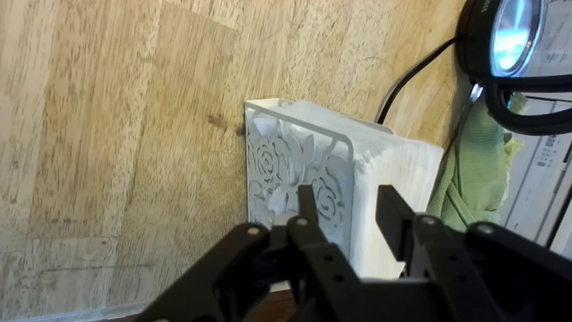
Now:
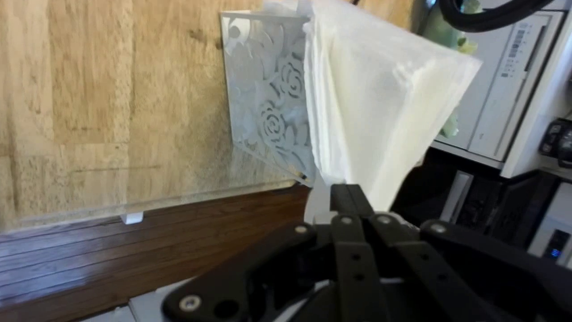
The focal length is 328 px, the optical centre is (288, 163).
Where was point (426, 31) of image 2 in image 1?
[467, 124]
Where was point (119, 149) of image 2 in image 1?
[106, 245]
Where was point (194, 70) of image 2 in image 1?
[208, 158]
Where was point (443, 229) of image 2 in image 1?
on the gripper
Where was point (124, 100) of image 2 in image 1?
[120, 189]
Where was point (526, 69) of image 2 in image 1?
[565, 161]
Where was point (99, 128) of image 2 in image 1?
[86, 220]
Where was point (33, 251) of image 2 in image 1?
hidden
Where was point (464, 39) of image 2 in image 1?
[509, 135]
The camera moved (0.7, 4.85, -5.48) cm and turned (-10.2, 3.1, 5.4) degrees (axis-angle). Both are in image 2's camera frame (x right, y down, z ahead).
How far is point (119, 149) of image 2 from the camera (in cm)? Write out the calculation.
In image 1: (106, 245)
Lens distortion: small
With the camera's turn undone = (106, 245) rotated by (10.2, -3.1, -5.4) degrees = (94, 204)
Disparity in y = 204 - 149 = 55 px
Pixels from centre = 204 - 163 = 41 px
Depth = (focal length · move down - pixels from centre · move ahead) / disparity = (328 · 4.85 - 41 · (-5.48)) / 55 = (1590.8 - (-224.68)) / 55 = 1815.48 / 55 = 33.0 cm
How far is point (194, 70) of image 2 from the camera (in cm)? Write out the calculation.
In image 1: (208, 158)
Lens distortion: small
With the camera's turn undone = (208, 158) rotated by (10.2, -3.1, -5.4) degrees = (184, 107)
Disparity in y = 107 - 70 = 37 px
Pixels from centre = 107 - 163 = -56 px
Depth = (focal length · move down - pixels from centre · move ahead) / disparity = (328 · 4.85 - (-56) · (-5.48)) / 37 = (1590.8 - 306.88) / 37 = 1283.92 / 37 = 34.7 cm
